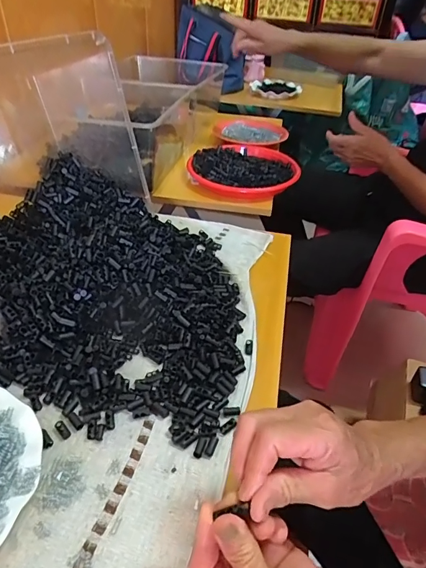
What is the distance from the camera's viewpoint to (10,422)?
0.39m

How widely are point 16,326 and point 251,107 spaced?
124.9 centimetres

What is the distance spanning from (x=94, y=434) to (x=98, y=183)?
0.38m

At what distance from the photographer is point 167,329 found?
49.4cm

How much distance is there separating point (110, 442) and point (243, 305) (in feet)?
0.81

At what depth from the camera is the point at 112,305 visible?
0.51 metres

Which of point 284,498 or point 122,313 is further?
point 122,313

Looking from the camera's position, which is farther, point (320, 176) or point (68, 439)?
point (320, 176)

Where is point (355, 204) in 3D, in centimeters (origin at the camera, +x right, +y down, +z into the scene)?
(36.2, -20.1, 101.9)

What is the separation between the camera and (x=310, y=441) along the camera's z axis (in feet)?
0.91

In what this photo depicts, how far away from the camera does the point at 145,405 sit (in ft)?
1.40

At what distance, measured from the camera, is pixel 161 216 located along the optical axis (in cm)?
71.3

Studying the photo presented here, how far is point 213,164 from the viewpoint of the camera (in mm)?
840

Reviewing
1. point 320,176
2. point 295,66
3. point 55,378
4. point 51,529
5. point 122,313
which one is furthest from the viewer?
point 295,66

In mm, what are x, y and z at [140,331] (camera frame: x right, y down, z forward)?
(-90, 59, 499)

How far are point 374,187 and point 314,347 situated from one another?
423 millimetres

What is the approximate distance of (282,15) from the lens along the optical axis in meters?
1.85

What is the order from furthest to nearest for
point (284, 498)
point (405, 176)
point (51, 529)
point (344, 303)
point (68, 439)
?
point (344, 303), point (405, 176), point (68, 439), point (51, 529), point (284, 498)

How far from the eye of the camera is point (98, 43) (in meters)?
0.51

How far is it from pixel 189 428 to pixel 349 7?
1.96 m

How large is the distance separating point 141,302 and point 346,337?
24.68 inches

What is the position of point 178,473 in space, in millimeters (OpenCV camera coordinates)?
(-33, 179, 378)

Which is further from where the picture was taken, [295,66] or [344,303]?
[295,66]
